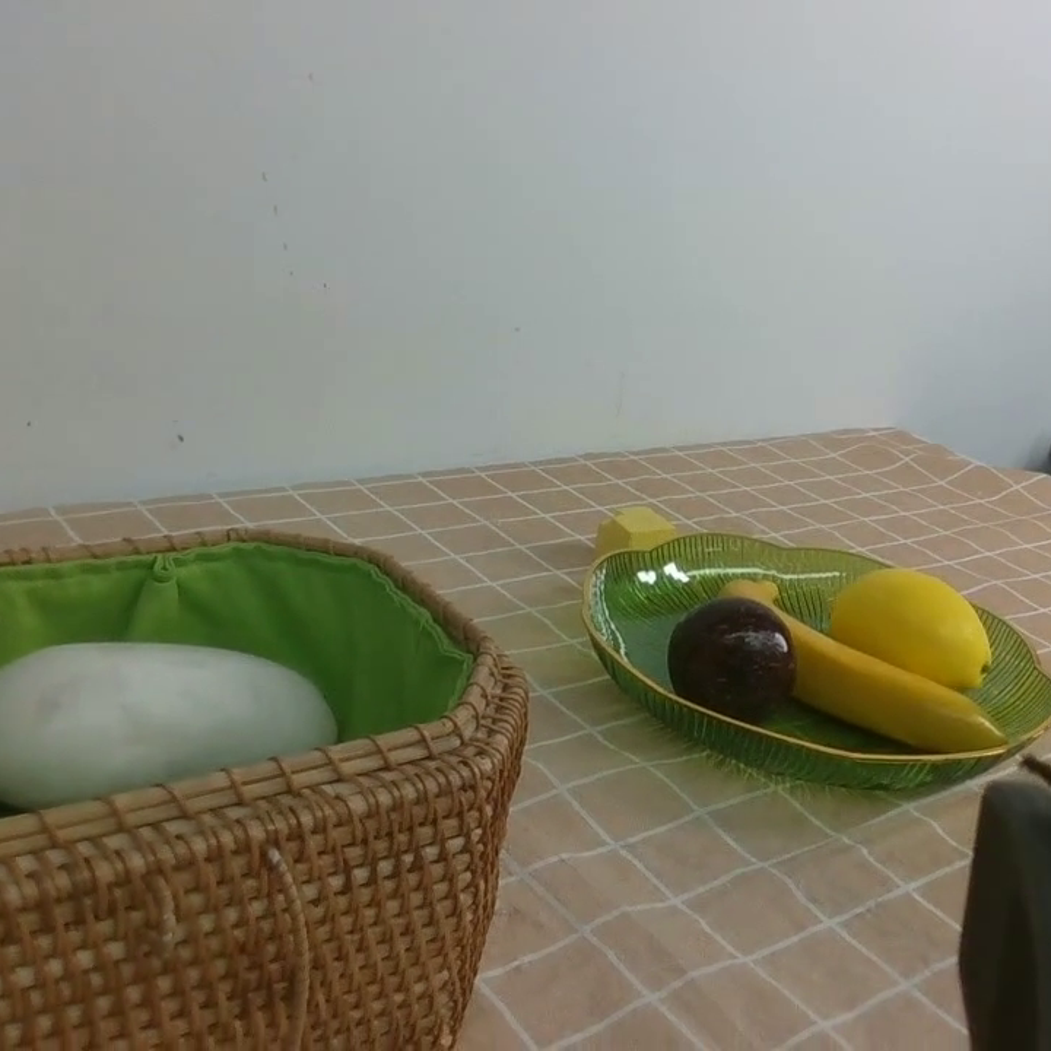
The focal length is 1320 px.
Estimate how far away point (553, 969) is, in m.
0.491
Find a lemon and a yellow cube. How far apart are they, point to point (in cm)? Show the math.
Lemon: at (902, 615), depth ≈ 72.2 cm
Yellow cube: at (635, 530), depth ≈ 82.5 cm
Difference in the image plane ≈ 15.0 cm
Depth difference = 82.5 − 72.2 = 10.3 cm
Straight-line distance = √(difference in the image plane² + depth difference²) = √(15.0² + 10.3²) = 18.2 cm
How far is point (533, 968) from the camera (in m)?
0.489
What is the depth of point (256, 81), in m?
0.793
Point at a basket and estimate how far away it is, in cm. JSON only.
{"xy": [247, 907], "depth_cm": 33.6}
